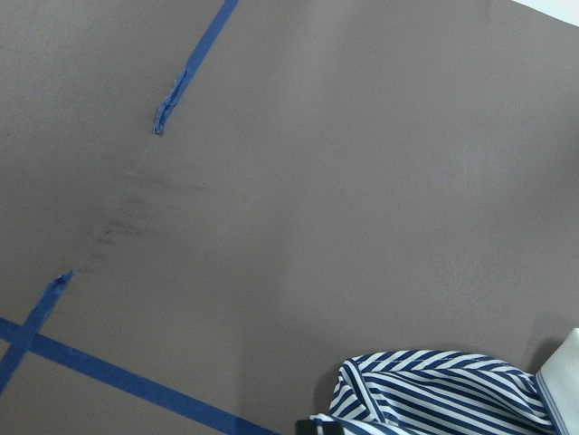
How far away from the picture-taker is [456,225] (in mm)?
287

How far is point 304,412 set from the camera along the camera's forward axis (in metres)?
0.233

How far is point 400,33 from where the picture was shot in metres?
0.344

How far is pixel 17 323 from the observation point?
0.231 metres

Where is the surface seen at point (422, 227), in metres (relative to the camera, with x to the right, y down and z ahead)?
(0.089, 0.005, 0.283)

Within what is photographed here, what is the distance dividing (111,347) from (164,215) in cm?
8.2

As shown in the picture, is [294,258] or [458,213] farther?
[458,213]

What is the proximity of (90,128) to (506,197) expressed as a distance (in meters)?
0.291

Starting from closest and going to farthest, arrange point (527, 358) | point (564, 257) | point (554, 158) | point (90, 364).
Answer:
1. point (90, 364)
2. point (527, 358)
3. point (564, 257)
4. point (554, 158)

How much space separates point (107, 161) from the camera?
0.271 m

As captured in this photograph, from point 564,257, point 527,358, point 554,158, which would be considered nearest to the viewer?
point 527,358

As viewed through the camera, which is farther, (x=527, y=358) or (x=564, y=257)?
(x=564, y=257)

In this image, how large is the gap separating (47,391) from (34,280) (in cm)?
6.2

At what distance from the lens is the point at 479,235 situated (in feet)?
0.939

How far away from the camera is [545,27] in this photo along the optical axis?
370 mm

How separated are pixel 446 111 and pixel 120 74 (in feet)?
0.789

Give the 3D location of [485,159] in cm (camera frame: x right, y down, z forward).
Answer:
(14.4, -4.4, 30.9)

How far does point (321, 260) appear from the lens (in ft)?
0.872

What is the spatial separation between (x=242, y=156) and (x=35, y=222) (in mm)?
133

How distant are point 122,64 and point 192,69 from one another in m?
0.049

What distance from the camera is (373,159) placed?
11.70 inches

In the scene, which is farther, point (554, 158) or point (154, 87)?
point (554, 158)

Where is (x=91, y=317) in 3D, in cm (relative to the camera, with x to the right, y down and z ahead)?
(-11.2, 5.5, 23.7)
